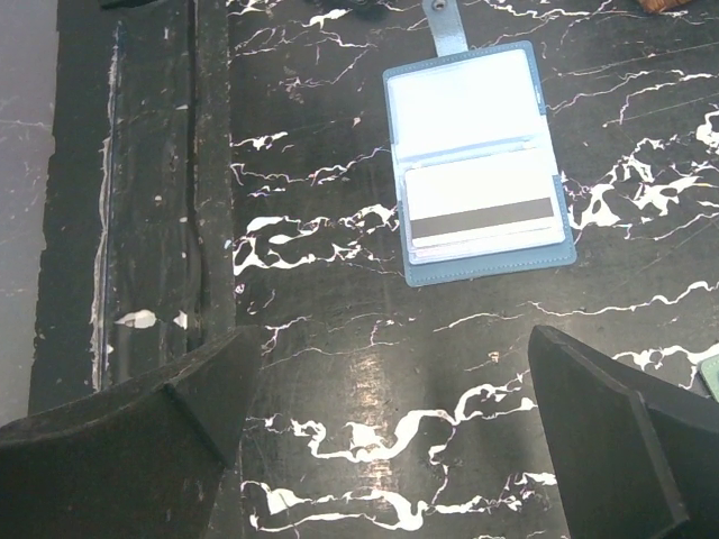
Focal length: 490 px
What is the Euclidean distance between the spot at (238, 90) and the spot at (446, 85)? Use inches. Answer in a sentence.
The spot at (446, 85) lies at a distance from the spot at (238, 90) of about 6 in.
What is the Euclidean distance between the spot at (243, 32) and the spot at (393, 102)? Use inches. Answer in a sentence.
The spot at (393, 102) lies at a distance from the spot at (243, 32) of about 6 in.
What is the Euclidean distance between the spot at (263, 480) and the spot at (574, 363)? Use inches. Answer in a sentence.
The spot at (574, 363) lies at a distance from the spot at (263, 480) of about 10 in.
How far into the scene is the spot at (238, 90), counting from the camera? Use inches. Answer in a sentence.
The spot at (238, 90) lies at roughly 15 in from the camera.
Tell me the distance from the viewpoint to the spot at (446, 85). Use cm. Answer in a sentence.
Relative to the camera, the spot at (446, 85) sits at a depth of 32 cm.
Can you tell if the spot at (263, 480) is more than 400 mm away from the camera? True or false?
False.
